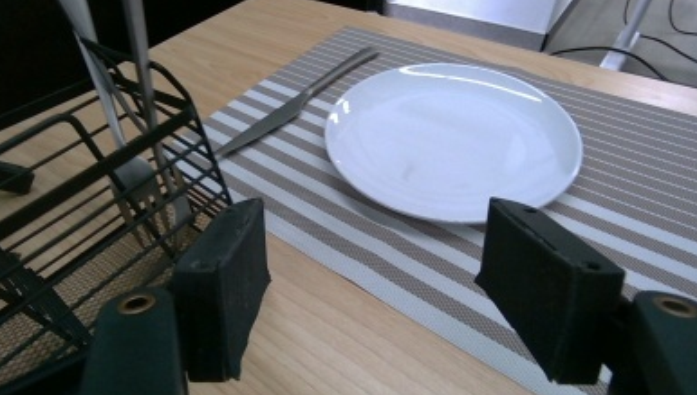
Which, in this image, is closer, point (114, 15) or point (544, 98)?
point (544, 98)

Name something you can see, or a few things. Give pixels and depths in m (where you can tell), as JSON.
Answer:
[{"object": "basket", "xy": [69, 204]}, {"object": "plate", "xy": [454, 136], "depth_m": 0.334}, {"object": "placemat", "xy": [645, 211], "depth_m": 0.276}]

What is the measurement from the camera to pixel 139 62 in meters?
0.150

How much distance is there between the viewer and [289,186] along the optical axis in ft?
1.025

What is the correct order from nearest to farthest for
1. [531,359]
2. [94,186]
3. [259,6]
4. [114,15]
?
1. [531,359]
2. [94,186]
3. [259,6]
4. [114,15]

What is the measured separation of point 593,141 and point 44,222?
448 mm

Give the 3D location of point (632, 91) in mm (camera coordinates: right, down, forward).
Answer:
(267, -100, 373)

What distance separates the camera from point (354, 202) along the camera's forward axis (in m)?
0.297

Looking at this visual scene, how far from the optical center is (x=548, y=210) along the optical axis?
281 mm

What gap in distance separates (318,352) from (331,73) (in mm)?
290

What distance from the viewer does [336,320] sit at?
23.4 cm

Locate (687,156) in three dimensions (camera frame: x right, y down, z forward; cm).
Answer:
(26.4, -3.2, 31.0)

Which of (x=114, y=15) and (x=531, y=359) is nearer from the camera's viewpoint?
(x=531, y=359)

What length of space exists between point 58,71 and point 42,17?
0.444 feet

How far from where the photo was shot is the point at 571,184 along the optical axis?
29.6 centimetres

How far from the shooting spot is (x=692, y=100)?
1.174 ft

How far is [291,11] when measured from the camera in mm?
546

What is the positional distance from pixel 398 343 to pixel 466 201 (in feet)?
0.376
